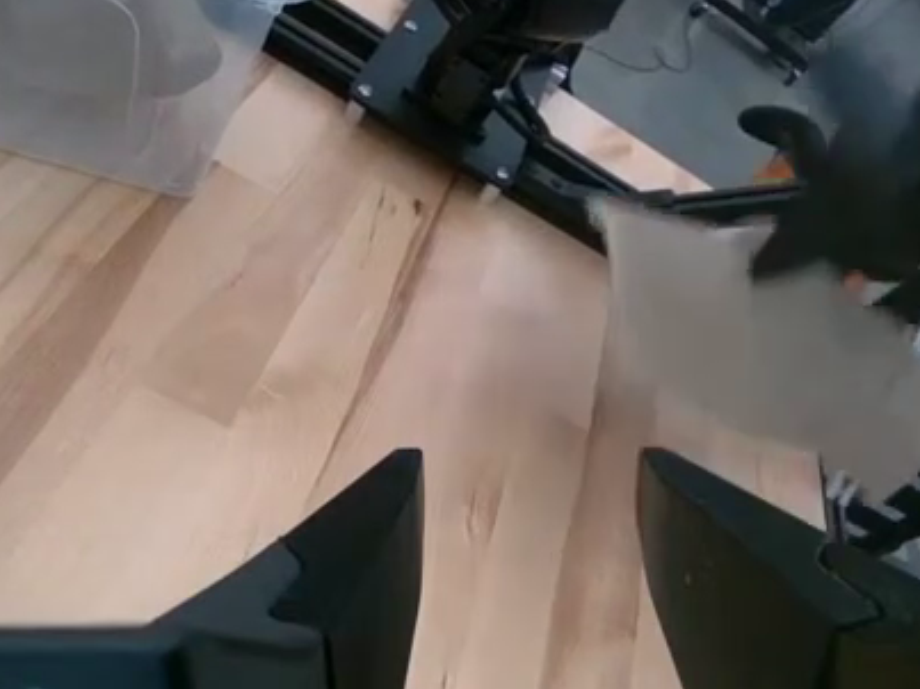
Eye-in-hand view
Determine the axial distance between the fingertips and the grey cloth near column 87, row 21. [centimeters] ~23.8 centimeters
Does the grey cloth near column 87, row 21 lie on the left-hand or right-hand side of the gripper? left
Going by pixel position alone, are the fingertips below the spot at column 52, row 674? no
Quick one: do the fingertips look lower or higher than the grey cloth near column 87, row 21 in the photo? lower
